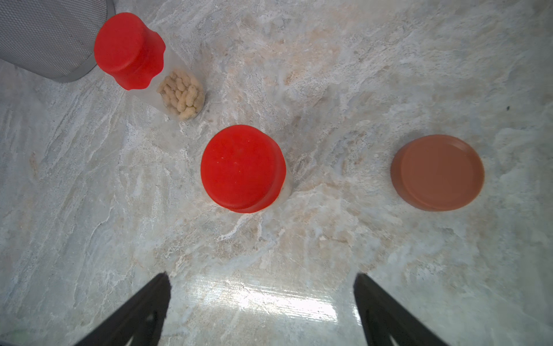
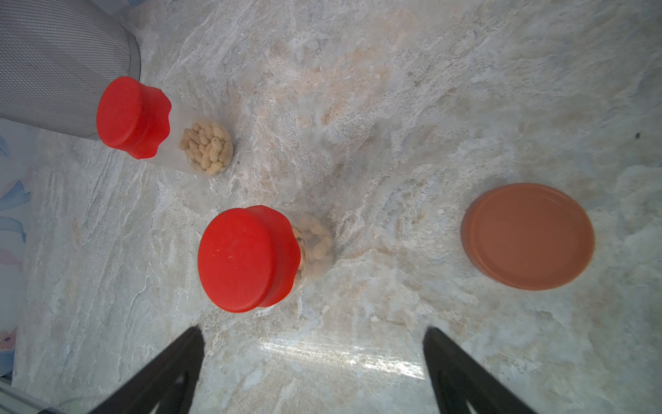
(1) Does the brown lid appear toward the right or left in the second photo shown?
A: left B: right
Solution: B
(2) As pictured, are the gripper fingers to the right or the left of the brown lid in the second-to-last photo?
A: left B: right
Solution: A
